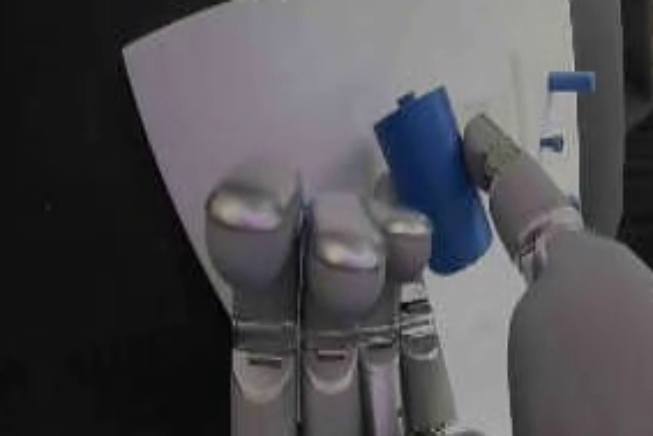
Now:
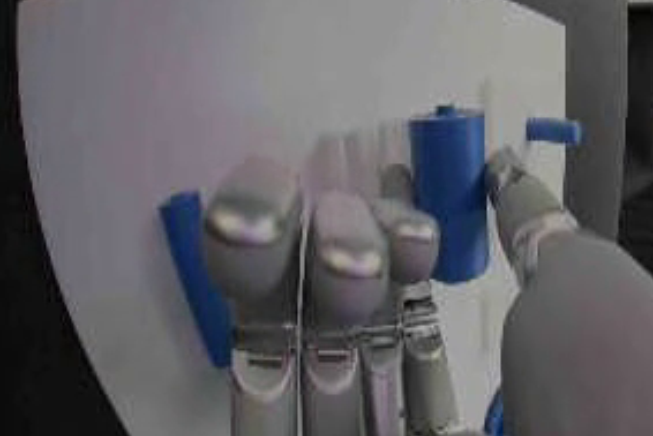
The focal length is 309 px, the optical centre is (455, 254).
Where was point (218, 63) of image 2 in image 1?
[331, 70]
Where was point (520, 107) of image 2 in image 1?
[537, 66]
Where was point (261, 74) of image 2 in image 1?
[365, 76]
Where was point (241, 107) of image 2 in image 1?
[353, 104]
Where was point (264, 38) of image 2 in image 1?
[362, 45]
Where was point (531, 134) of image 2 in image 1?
[553, 86]
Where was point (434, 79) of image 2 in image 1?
[481, 59]
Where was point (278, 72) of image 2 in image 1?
[376, 72]
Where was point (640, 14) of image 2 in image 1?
out of view
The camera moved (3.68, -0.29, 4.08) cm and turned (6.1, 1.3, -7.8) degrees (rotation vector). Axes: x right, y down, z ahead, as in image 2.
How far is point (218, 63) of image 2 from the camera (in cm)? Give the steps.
In image 1: (331, 70)
Lens distortion: too large to triangulate
Estimated depth ~ 8.2 cm
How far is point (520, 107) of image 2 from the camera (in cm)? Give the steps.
In image 1: (537, 66)
Lens distortion: too large to triangulate
Estimated depth ~ 23.5 cm
